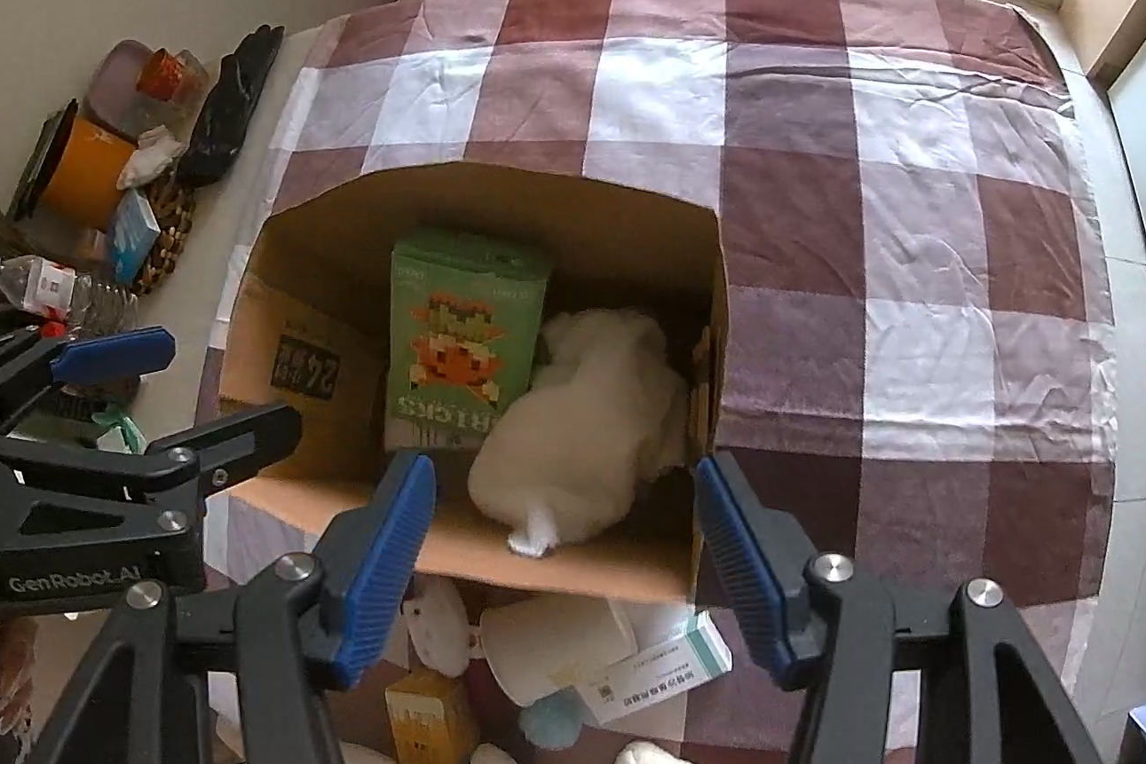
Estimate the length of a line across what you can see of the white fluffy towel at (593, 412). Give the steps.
True size: about 12.2 cm
Opposite edges: (482, 512), (666, 347)
Apparent size = sqrt((666 - 482)^2 + (512 - 347)^2) = 247 px
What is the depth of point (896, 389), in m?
0.291
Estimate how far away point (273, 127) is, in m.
0.544
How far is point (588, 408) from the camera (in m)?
0.246
